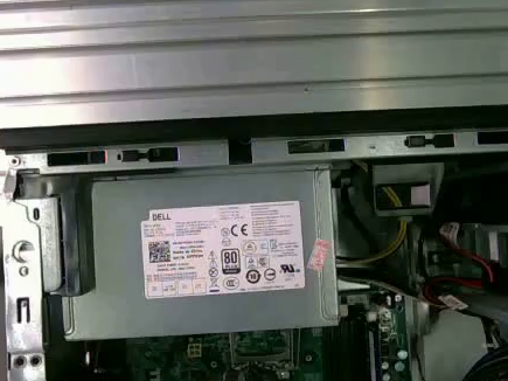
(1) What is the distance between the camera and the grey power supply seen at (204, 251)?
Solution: roughly 22.4 centimetres
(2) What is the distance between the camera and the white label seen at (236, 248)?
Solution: roughly 22.4 centimetres
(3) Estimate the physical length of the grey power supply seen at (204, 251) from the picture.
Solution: roughly 11.5 centimetres
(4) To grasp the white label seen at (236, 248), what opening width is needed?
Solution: roughly 4.2 centimetres
